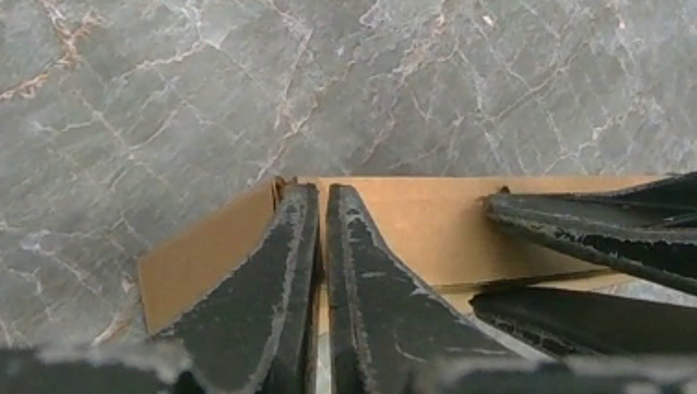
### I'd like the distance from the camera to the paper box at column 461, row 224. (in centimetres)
17.9

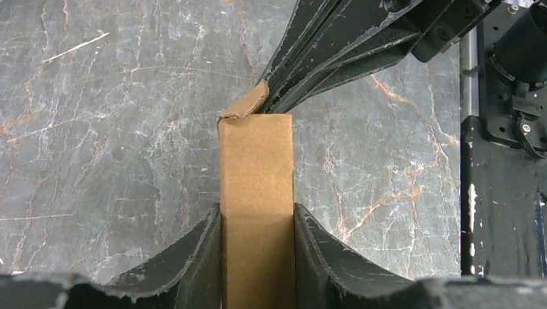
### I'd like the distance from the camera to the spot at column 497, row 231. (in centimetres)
29.5

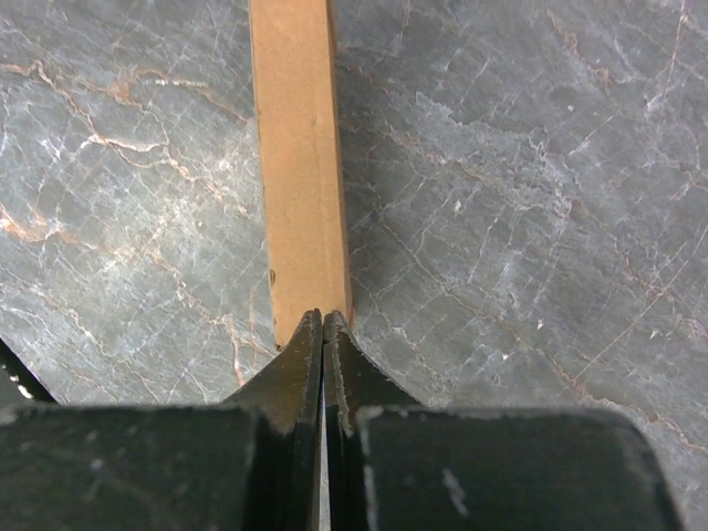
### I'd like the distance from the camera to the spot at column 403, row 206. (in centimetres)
24.3

